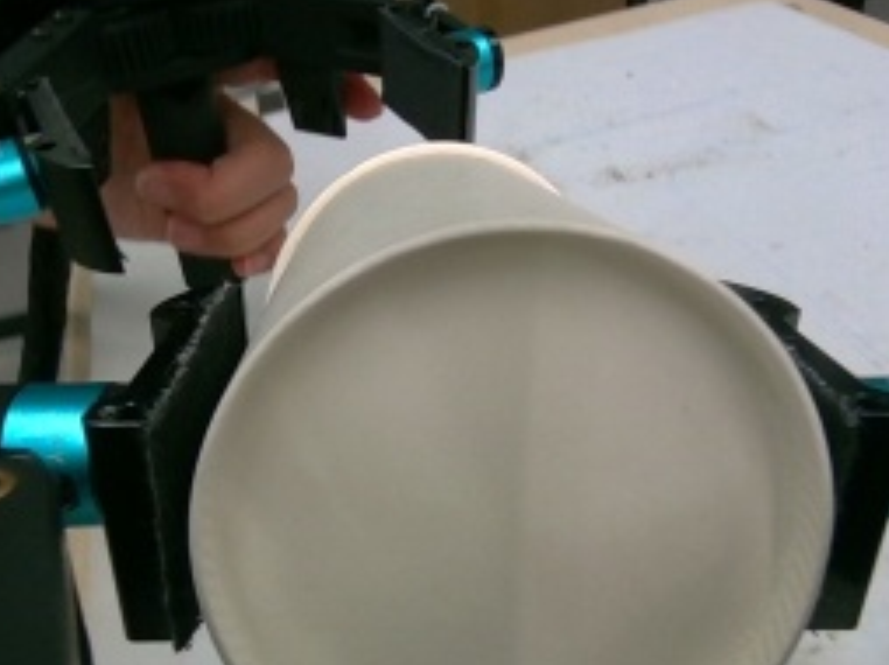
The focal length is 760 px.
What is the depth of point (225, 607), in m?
0.075
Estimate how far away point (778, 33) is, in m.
0.521
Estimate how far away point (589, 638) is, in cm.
7.8
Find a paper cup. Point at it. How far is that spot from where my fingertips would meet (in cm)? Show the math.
Where the fingertips would meet: pixel (465, 421), depth ~ 11.2 cm
Paper cup: pixel (516, 498), depth ~ 7.4 cm
Forward = object depth - fingertip depth = 7.4 - 11.2 = -3.8 cm
Right of the fingertips ~ 0.2 cm
Down from the fingertips ~ 0.5 cm
Total distance = sqrt(forward**2 + right**2 + down**2) = sqrt((-3.8)**2 + 0.2**2 + 0.5**2) = 3.8 cm
